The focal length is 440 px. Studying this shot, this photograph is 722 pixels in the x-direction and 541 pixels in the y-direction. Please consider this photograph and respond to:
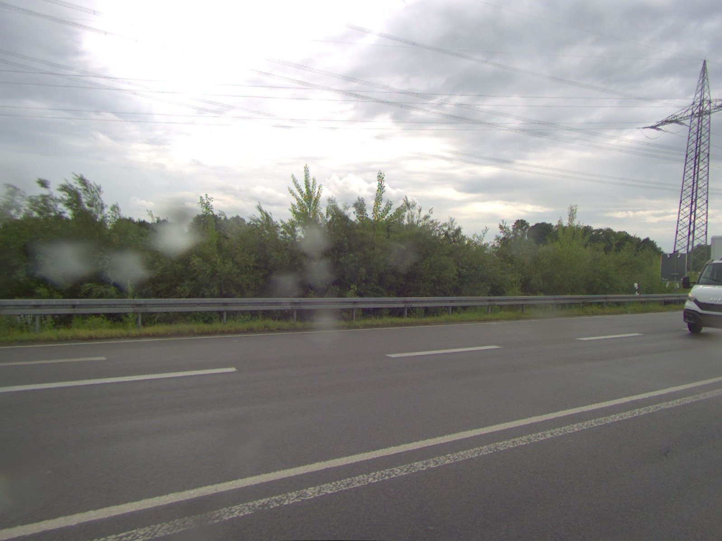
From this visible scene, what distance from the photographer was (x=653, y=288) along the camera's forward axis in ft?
91.3

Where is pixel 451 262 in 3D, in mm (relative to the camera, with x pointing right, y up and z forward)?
(3994, 357, 20040)

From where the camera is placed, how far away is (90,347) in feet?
25.8

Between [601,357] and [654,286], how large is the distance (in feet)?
81.4

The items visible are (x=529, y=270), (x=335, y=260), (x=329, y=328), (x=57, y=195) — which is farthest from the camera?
(x=529, y=270)

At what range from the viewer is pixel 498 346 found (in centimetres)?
948

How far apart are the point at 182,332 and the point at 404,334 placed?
5.25m

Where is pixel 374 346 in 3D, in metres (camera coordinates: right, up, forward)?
(0.26, -1.45, 8.82)

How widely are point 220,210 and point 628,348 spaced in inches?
578

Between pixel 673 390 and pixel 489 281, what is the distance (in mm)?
17331

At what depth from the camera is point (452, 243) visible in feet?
76.1

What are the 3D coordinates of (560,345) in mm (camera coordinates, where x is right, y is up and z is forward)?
(4283, -1549, 9825)

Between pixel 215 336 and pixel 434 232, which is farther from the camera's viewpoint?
pixel 434 232

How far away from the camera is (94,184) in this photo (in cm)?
1551

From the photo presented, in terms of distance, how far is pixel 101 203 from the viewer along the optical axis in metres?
13.9

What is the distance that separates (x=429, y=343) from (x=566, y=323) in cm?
725

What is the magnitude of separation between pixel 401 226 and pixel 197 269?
363 inches

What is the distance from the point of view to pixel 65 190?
1264 cm

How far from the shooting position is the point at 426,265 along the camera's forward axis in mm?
19930

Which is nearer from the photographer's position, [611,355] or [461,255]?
[611,355]

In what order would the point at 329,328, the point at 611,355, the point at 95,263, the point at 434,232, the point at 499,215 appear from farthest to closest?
the point at 499,215, the point at 434,232, the point at 95,263, the point at 329,328, the point at 611,355

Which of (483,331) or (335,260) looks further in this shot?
(335,260)

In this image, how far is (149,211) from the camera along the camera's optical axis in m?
16.4
